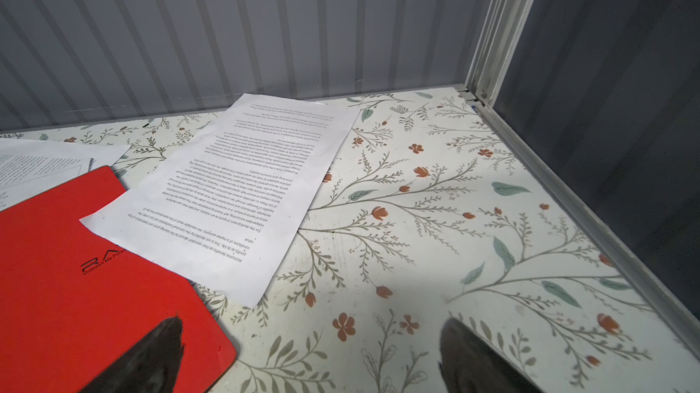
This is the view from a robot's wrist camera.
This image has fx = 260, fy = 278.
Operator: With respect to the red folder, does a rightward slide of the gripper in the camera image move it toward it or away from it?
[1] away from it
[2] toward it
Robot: 1
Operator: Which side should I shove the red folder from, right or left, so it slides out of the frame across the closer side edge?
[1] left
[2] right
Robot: 2
